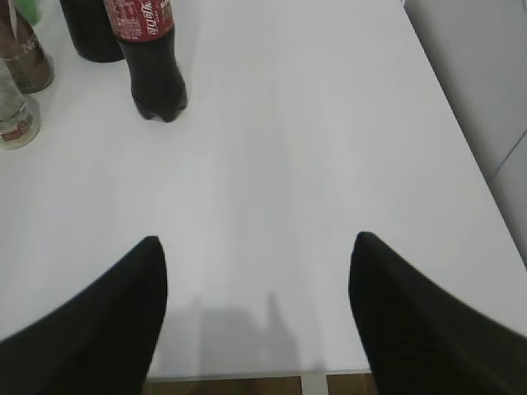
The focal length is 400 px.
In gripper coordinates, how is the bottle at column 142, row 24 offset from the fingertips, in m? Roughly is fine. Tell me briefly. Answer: The fingertips need to go 0.10 meters to the left, 0.05 meters up and 0.30 meters forward.
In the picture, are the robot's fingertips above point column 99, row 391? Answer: Yes.
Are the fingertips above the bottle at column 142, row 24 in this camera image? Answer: No.
